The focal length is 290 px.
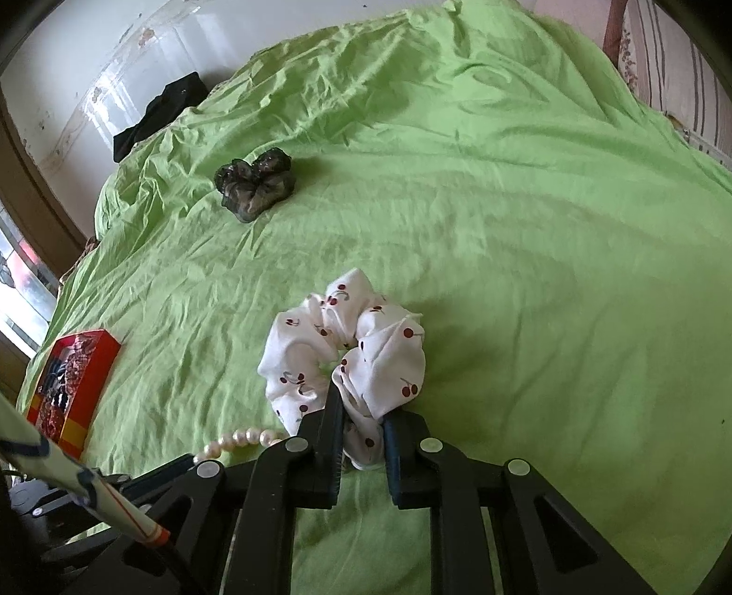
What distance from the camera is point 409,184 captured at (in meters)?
0.238

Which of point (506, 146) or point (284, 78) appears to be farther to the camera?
point (284, 78)

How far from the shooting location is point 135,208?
418 mm

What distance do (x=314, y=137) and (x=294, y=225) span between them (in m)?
0.158

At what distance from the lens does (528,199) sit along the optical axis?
176 millimetres

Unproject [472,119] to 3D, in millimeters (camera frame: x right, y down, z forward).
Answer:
(104, -174, 227)

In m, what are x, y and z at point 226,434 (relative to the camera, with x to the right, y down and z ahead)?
(-0.079, 0.077, 0.136)

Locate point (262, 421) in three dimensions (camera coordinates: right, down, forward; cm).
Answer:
(-5.6, 6.6, 13.7)

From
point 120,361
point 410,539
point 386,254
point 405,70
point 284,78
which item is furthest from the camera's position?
point 284,78

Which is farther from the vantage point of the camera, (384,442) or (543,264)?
(543,264)

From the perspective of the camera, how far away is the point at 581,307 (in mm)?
115

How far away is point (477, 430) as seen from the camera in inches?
4.00

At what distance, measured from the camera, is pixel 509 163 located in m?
0.206

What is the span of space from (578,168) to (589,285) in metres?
0.120

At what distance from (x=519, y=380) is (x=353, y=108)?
0.344 meters

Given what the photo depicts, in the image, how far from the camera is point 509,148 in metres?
0.206

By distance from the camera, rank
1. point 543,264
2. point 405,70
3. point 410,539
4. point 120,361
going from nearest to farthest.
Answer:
point 410,539
point 543,264
point 120,361
point 405,70

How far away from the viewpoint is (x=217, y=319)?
0.199 meters

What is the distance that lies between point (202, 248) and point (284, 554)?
0.330 meters

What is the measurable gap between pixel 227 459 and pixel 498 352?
0.494ft

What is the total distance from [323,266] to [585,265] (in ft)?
0.559

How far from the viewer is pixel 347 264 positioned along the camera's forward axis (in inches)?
7.68

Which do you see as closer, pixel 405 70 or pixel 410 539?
pixel 410 539
